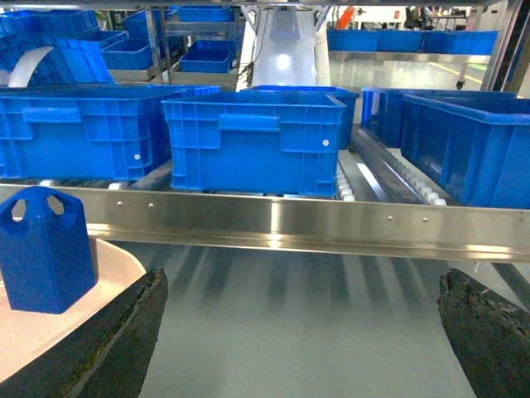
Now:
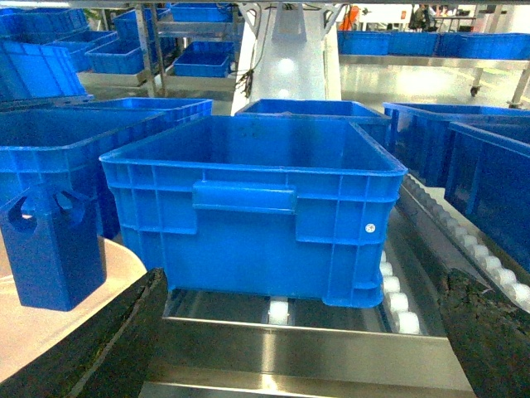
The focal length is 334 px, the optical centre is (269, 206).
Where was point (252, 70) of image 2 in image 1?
[252, 62]
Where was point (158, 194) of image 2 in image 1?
[197, 123]
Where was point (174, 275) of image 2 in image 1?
[205, 178]
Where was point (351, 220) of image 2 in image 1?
[314, 138]
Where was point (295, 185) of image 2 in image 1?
[279, 114]
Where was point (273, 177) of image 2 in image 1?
[266, 109]
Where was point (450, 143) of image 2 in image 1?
[404, 112]
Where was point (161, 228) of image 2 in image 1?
[198, 145]
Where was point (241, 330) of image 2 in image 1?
[248, 200]
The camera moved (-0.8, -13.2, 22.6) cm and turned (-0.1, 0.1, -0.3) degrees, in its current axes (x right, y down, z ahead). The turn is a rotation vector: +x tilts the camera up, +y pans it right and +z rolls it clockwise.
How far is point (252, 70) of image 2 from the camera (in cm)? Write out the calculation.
Match in image 1: (252, 62)
Lens distortion: small
With the camera's turn undone = (252, 62) rotated by (0.1, -0.1, 0.3) degrees = (252, 61)
Disparity in y = 61 - 70 = -9 px, too small to triangulate
Depth by eye ≈ 141.6 cm
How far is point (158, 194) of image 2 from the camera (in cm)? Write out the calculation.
Match in image 1: (197, 123)
Lens distortion: small
With the camera's turn undone = (197, 123) rotated by (0.1, -0.1, 0.3) degrees = (197, 122)
Disparity in y = 122 - 194 = -72 px
Pixels from centre = 122 - 206 = -84 px
Depth = (focal length * move down - pixels from centre * move ahead) / disparity = (334 * (-13.2) - (-84) * 22.6) / (-72) = (-4408.8 - (-1898.4)) / (-72) = -2510.4 / (-72) = 34.9 cm
